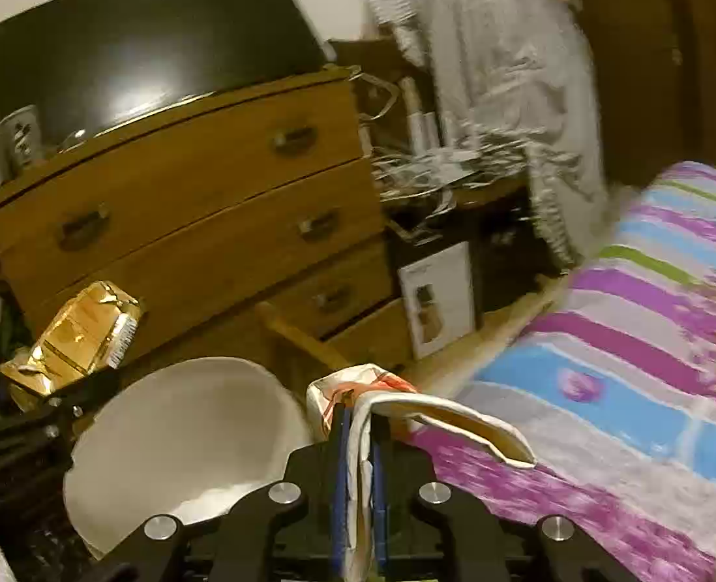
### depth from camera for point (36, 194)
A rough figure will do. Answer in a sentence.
Measured from the camera, point (36, 194) is 0.48 m away.

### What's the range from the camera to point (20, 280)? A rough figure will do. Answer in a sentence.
Point (20, 280) has a depth from the camera of 0.50 m.

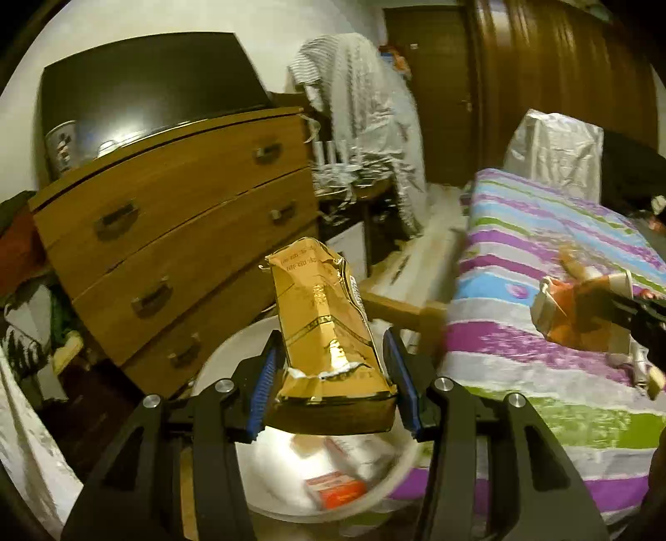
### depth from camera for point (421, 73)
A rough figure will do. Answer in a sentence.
Measured from the camera, point (421, 73) is 1.85 m away.

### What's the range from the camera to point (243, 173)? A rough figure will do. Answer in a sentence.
Point (243, 173) has a depth from the camera of 0.59 m.

